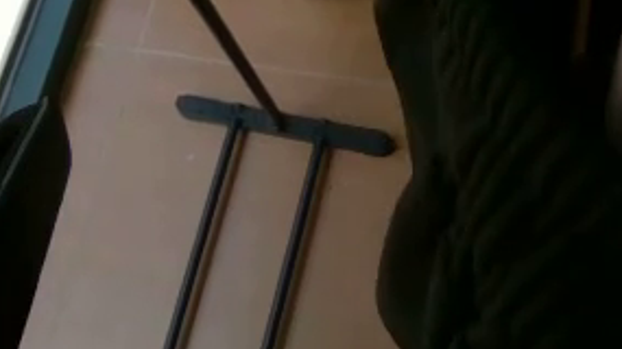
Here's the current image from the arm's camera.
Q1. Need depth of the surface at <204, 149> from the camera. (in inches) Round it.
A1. Around 49 inches.

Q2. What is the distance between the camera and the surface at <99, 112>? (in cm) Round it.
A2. I'd say 131 centimeters.

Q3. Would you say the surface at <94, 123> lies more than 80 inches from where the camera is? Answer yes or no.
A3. No.

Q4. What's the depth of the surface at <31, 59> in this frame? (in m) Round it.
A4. 1.33 meters from the camera.

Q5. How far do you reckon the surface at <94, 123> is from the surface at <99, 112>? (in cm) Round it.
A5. Around 2 centimeters.

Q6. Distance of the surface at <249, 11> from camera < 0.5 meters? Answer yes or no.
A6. No.

